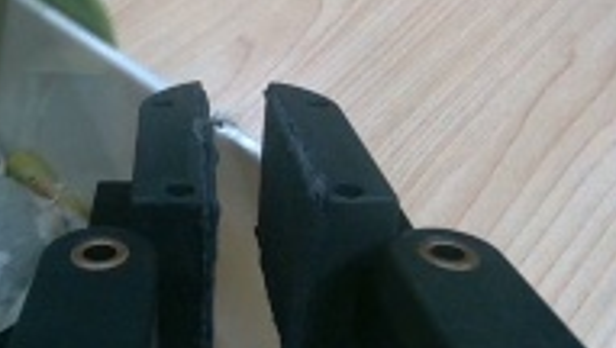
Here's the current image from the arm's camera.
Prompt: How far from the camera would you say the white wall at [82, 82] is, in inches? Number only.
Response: 5.1

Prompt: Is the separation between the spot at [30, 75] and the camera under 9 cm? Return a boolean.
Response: false

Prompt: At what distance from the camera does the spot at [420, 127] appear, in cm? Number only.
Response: 27.3

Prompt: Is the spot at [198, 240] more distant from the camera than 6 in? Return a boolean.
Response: false

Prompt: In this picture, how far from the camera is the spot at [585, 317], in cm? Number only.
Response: 24.2

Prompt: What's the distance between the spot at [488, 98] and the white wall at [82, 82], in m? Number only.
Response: 0.192

